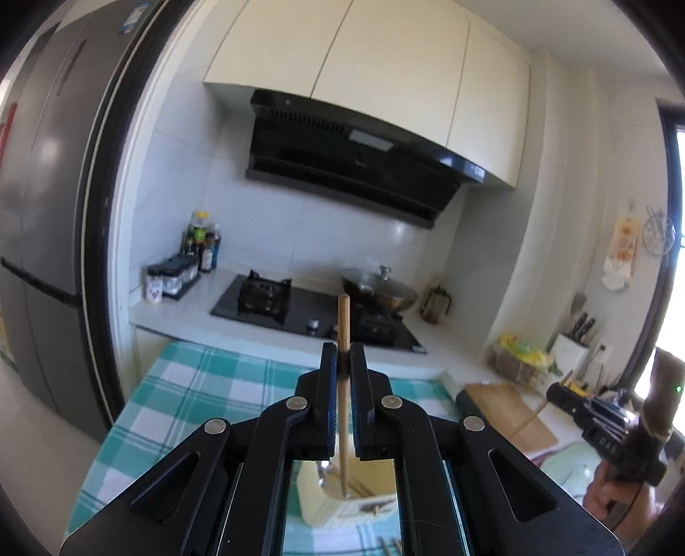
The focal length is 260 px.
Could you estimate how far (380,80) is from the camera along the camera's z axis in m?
0.686

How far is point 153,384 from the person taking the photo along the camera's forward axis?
1.486ft

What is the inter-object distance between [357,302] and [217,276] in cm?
59.1

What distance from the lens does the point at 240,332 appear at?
2.299ft

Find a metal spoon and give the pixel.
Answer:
(328, 473)

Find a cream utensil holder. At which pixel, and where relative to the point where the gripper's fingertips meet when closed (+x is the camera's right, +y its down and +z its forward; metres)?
(330, 505), offset (-0.012, 0.253, 0.122)

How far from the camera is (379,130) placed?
0.761 metres

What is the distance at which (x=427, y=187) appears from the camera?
40.32 inches

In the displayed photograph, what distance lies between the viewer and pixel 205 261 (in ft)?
3.334

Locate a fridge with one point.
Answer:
[47, 214]

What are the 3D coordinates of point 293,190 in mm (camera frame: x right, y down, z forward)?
(-206, -417, 1122)

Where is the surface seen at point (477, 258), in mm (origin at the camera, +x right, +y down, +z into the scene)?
(624, -114, 1088)

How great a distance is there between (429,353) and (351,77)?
99.8cm

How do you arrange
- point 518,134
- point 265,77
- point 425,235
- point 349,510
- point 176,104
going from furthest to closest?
point 425,235 → point 518,134 → point 265,77 → point 176,104 → point 349,510

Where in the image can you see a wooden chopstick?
[343,325]

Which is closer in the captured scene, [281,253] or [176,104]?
[176,104]

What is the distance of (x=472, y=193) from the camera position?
1184mm

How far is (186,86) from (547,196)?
1.335m

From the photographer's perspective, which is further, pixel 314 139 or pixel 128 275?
pixel 314 139

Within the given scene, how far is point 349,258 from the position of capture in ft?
4.117

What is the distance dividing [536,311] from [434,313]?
20.38 inches
